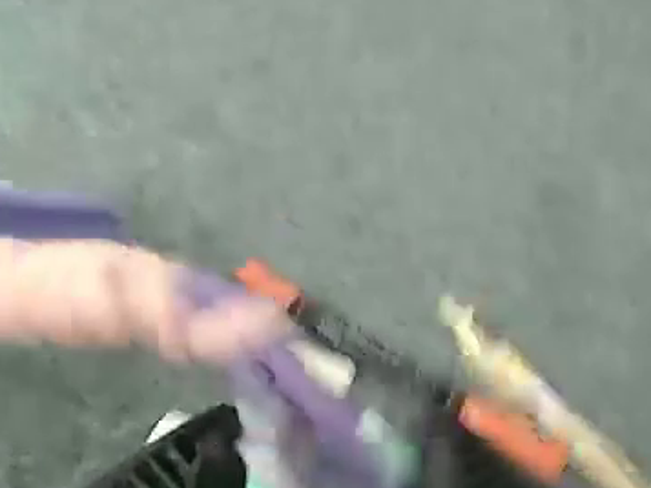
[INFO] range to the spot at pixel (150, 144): 360 millimetres.
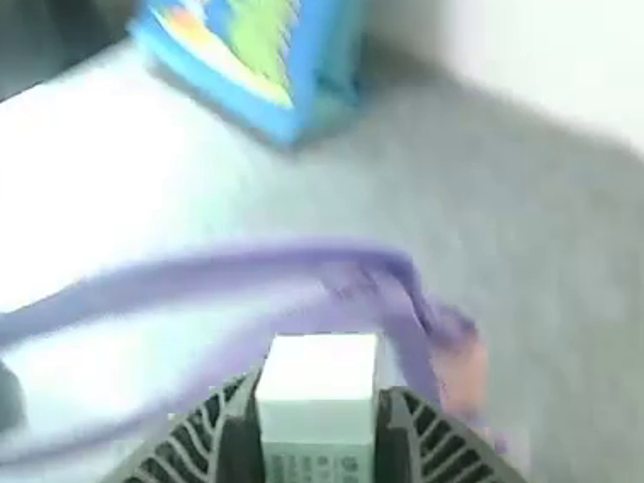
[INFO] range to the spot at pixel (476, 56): 552 millimetres.
